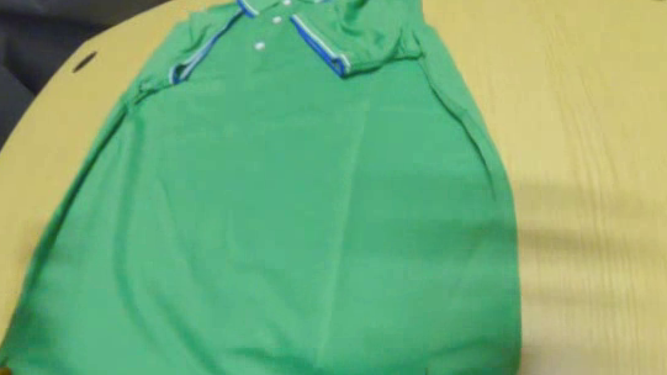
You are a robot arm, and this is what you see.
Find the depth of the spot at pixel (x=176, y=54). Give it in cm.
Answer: about 40.1 cm
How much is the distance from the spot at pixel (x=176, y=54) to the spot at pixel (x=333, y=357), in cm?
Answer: about 39.4 cm
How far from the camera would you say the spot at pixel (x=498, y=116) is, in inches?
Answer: about 9.6 in
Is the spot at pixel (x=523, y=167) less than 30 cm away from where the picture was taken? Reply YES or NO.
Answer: YES
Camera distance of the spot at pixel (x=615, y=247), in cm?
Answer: about 17.2 cm
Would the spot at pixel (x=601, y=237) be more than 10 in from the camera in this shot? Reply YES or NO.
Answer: NO
